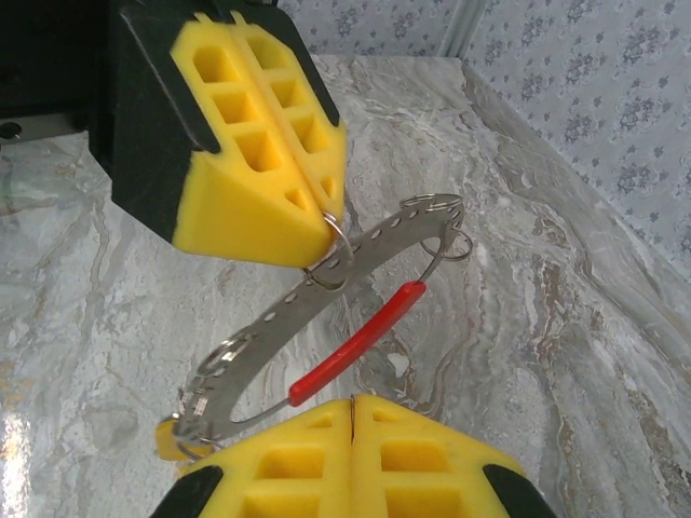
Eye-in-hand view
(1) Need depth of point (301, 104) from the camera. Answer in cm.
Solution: Roughly 11.9 centimetres.
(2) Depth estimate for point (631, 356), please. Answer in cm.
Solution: Roughly 42.6 centimetres.
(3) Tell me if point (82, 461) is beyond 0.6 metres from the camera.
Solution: No.
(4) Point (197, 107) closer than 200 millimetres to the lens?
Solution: Yes.
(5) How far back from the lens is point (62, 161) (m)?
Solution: Roughly 0.420 metres.
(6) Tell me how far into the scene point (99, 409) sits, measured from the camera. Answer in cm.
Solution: Roughly 28.8 centimetres.
